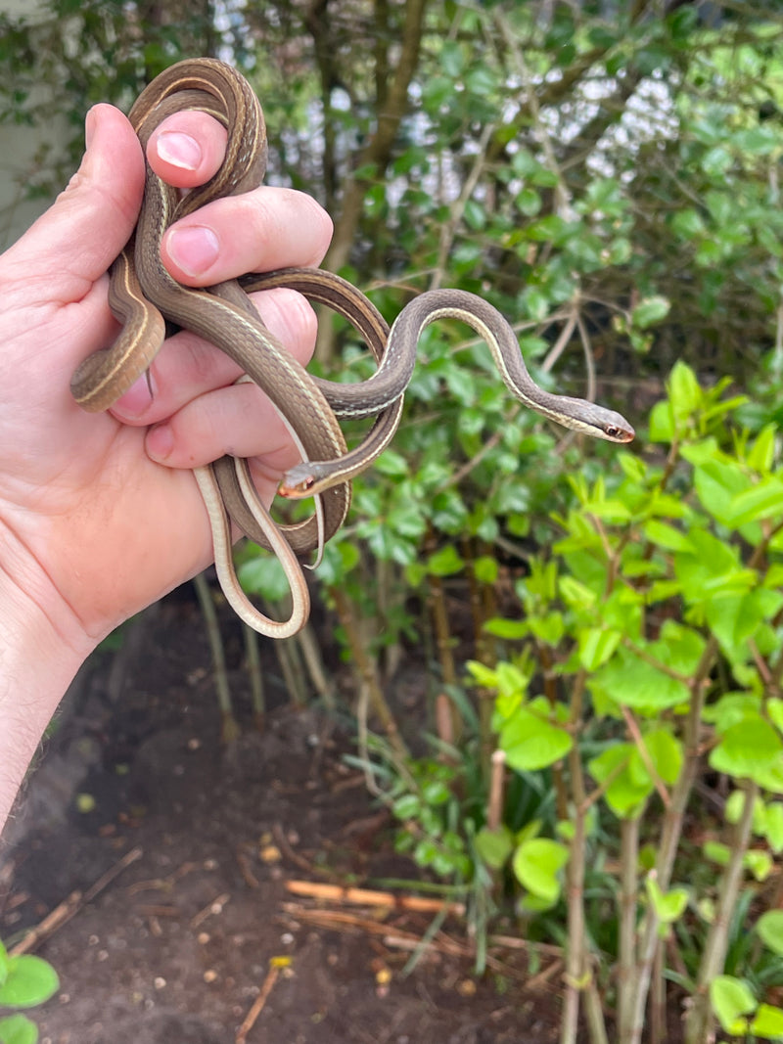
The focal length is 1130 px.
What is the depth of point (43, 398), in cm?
75.4
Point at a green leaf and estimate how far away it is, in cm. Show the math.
Position in the image: (639, 683)
Endpoints: (597, 671), (688, 697)
Span in pixels = √((688 − 597)² + (697 − 671)²) = 95 px
Real span ≈ 7.2 cm
Distance = focal length × real span / span in pixels = 1130 × 7.2 / 95 = 85.6 cm
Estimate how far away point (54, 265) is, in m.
0.74
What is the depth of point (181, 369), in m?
0.76
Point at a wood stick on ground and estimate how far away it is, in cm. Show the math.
Position in the image: (371, 898)
Endpoints: (285, 885), (463, 908)
Span in pixels = √((463 − 285)² + (908 − 885)²) = 179 px
Real span ≈ 21.8 cm
Distance = focal length × real span / span in pixels = 1130 × 21.8 / 179 = 137.6 cm
